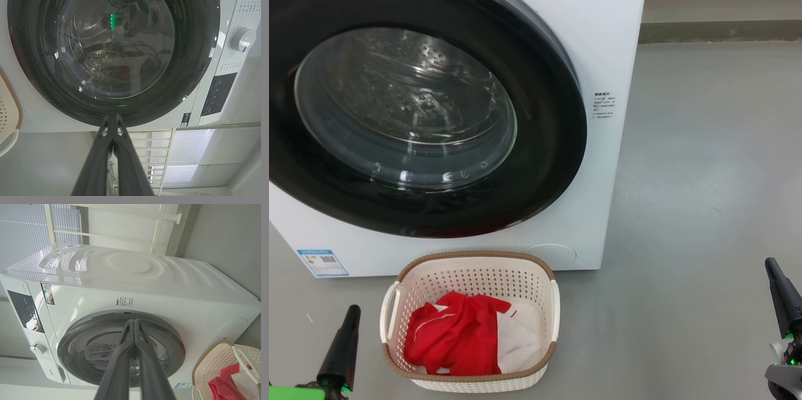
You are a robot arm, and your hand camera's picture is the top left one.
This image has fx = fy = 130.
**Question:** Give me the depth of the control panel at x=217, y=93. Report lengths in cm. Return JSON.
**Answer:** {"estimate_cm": 45.9}

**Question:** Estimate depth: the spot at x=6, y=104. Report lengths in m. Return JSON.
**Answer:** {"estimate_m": 0.379}

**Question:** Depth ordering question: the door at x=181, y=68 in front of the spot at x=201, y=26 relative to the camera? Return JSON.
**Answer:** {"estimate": false}

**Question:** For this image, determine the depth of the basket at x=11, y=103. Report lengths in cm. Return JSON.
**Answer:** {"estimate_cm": 38.2}

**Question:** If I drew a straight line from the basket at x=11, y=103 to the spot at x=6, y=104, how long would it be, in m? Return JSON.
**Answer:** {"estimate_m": 0.016}

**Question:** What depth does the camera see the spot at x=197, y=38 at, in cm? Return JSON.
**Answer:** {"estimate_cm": 32.0}

